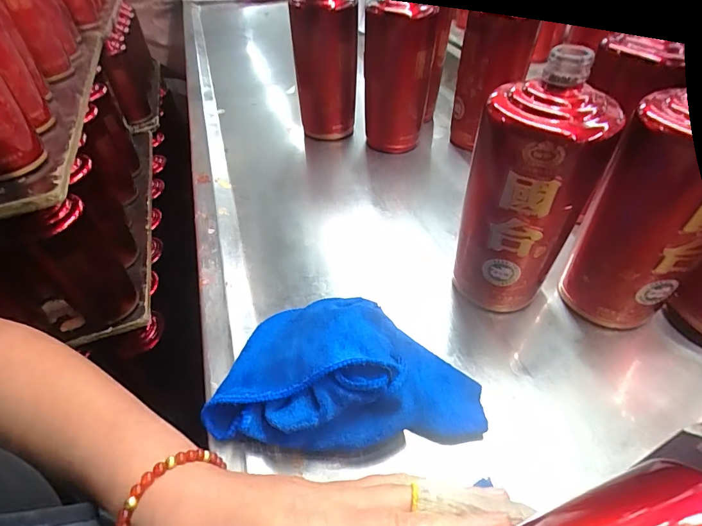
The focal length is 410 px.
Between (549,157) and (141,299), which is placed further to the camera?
(141,299)

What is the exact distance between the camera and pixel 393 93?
52.9 centimetres

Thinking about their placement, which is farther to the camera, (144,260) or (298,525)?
(144,260)

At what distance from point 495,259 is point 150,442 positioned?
0.829 ft

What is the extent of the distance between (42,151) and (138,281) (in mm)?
215

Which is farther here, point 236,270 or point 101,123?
point 101,123

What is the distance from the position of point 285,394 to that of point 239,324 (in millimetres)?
113

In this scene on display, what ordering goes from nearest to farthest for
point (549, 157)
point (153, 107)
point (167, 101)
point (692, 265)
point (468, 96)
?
point (549, 157)
point (692, 265)
point (468, 96)
point (153, 107)
point (167, 101)

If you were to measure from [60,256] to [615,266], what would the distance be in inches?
21.63

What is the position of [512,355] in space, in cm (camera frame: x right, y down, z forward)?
(17.4, 9.9, 43.7)

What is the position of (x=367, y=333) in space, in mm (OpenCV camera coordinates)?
(11, 49, 280)

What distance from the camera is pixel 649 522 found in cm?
14.0

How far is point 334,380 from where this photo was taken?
25.4 centimetres

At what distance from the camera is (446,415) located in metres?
0.275

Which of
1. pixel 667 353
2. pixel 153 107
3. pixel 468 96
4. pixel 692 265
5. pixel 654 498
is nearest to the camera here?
pixel 654 498

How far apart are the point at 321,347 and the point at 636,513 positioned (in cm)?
17.7

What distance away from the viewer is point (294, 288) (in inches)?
14.92

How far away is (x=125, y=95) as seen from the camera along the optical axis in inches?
31.86

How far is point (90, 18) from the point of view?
670 millimetres

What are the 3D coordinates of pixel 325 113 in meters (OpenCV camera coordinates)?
(-0.037, -0.214, 0.581)

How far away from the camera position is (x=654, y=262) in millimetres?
273

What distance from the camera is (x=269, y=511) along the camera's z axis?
17.3 centimetres

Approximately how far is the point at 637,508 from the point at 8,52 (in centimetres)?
61.7
